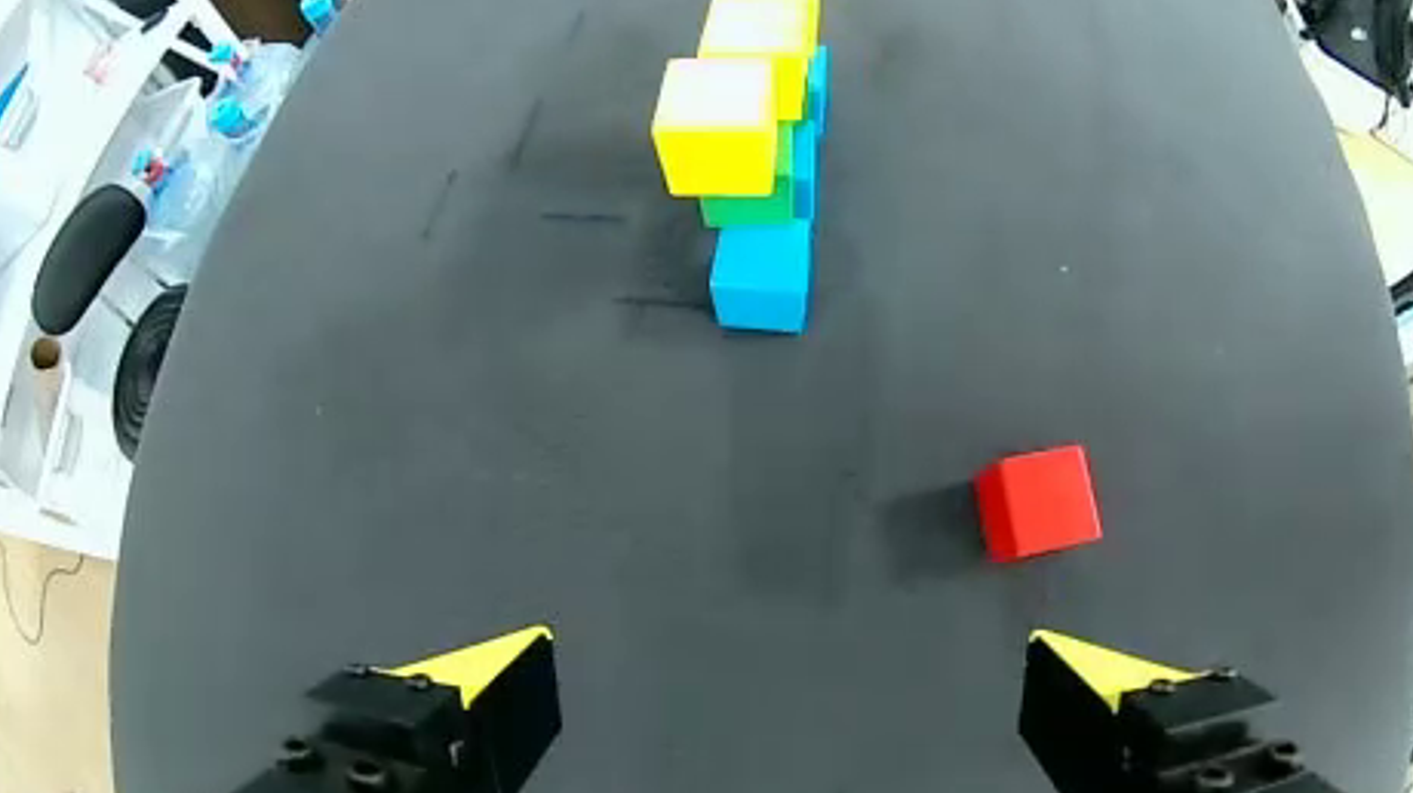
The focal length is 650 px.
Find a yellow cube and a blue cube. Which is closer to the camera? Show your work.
Yellow cube: pixel (714, 127), depth ≈ 15.7 cm
Blue cube: pixel (763, 268), depth ≈ 20.8 cm
Depths: 15.7 < 20.8
Answer: yellow cube
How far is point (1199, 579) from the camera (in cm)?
20.2
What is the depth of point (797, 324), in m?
0.224
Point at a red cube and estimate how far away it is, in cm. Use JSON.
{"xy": [1036, 499], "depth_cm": 18.6}
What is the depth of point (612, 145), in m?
0.264
